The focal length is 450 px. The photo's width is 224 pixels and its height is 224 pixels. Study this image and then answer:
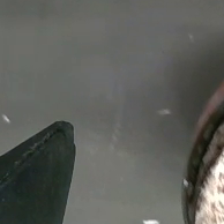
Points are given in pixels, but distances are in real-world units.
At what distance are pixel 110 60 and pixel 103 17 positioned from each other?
0.02 m

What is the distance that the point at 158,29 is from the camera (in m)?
0.20

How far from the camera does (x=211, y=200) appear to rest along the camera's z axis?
0.17m

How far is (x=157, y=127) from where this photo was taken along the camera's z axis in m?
0.21

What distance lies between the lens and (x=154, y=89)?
0.21 metres

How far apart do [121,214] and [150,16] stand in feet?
0.33

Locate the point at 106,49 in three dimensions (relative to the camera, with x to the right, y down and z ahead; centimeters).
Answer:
(-0.2, -2.8, 19.8)

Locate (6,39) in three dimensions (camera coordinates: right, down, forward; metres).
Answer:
(-0.044, -0.031, 0.195)

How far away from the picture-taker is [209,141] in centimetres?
15.3

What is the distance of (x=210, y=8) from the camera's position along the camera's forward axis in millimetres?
192

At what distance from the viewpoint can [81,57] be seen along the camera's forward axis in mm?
199

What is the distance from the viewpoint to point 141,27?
0.19 meters

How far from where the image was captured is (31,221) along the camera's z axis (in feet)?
0.37

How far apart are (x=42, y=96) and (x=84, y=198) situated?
0.185 feet

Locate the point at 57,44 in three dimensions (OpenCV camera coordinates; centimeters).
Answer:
(-2.3, -2.9, 19.6)

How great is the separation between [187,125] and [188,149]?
0.01 meters

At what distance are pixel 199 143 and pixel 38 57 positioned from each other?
0.270ft
